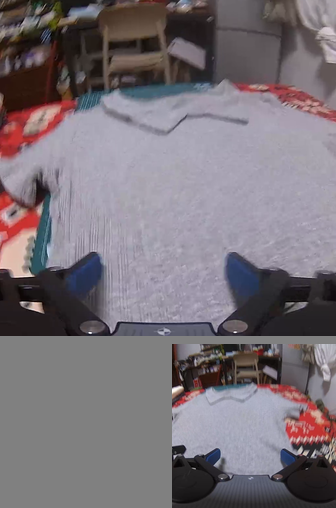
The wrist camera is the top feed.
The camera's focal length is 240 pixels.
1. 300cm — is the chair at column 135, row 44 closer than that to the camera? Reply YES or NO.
YES
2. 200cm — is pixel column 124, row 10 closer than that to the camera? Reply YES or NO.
YES
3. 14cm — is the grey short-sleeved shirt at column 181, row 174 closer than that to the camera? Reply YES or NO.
NO
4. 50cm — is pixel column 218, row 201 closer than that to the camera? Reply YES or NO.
YES
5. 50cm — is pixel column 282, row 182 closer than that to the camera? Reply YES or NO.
YES
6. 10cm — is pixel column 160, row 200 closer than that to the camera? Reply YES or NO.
NO
